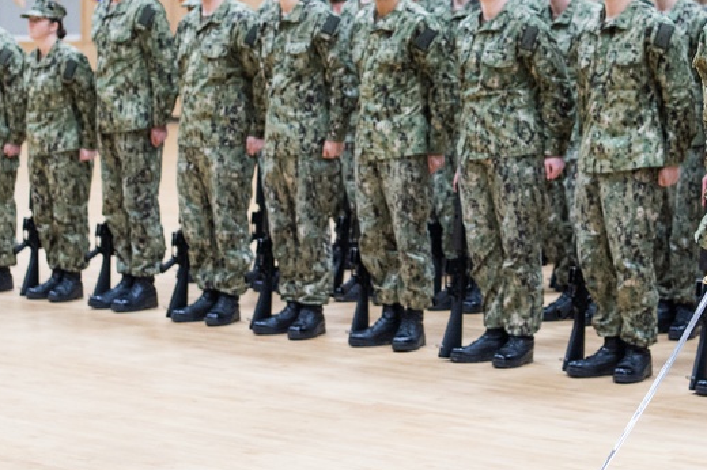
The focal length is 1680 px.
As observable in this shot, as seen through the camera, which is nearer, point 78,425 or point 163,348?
point 78,425

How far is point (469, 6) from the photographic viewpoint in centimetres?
802

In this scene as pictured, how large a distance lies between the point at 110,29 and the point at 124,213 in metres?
0.88

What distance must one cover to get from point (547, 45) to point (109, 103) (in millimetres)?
2362

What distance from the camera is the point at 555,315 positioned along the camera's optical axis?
7672 mm

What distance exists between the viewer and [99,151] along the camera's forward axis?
26.2ft

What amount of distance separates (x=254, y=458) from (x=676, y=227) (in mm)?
2745

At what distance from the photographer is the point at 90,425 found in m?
5.51

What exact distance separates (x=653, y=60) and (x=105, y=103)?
9.41ft

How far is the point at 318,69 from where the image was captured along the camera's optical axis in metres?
7.07

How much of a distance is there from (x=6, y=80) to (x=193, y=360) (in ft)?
7.62

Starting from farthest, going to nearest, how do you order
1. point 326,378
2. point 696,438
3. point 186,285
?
point 186,285
point 326,378
point 696,438

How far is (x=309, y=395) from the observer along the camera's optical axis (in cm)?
600

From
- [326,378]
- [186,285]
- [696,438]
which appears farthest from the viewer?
[186,285]

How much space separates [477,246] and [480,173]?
29 cm

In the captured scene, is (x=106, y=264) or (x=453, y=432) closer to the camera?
(x=453, y=432)

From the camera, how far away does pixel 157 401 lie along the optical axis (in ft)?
19.3

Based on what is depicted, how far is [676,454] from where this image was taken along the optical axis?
5105 mm

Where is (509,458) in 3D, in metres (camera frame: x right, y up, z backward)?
(0.47, -0.67, -5.06)

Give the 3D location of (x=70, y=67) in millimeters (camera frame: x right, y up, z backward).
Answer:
(-1353, 801, -7973)

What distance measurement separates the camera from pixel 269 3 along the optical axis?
23.9 ft

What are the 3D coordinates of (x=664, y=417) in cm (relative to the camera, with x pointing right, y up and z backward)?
(103, -61, -563)

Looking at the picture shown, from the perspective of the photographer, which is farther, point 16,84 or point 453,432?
point 16,84
